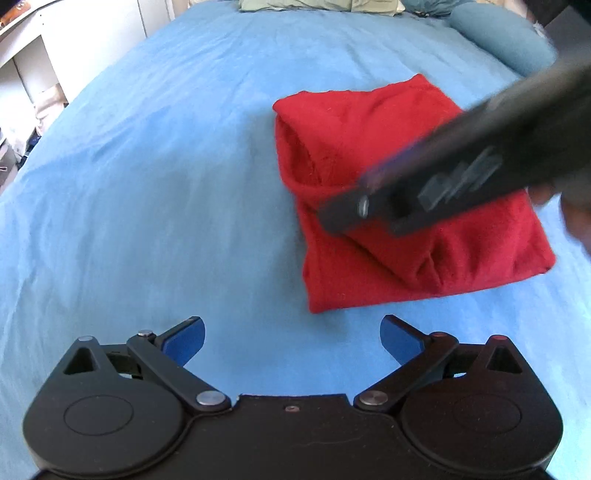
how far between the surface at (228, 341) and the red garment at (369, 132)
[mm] About 202 mm
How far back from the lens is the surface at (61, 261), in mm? About 176 mm
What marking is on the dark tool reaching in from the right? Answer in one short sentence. It has a blurry, pale grey marking of slanted strokes on its side.
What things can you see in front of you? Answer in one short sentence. I can see a folded red cloth on a blue bedsheet, pillows at the far end, my black gripper, and another dark gripper-like tool reaching in from the right near a hand.
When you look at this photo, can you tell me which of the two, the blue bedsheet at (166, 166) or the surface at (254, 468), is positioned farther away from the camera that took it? The blue bedsheet at (166, 166)
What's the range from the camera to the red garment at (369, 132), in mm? About 220 mm
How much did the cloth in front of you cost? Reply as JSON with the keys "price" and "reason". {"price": null, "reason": "The photo doesn't show what the cloth cost."}
